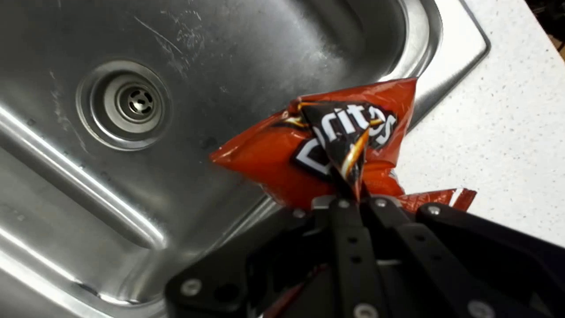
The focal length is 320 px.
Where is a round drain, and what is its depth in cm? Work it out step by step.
Position in the image: (122, 95)
Edges: (93, 136), (155, 74)
Size in pixels = √((155 - 93)² + (136 - 74)²) = 88 px
Real size ≈ 11.7 cm
Distance = focal length · real size / size in pixels = 320 · 11.7 / 88 = 42.5 cm
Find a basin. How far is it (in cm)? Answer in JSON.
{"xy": [140, 78], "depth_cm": 41.4}
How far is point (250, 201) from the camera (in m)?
0.397
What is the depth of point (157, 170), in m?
0.437
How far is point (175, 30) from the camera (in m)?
0.390
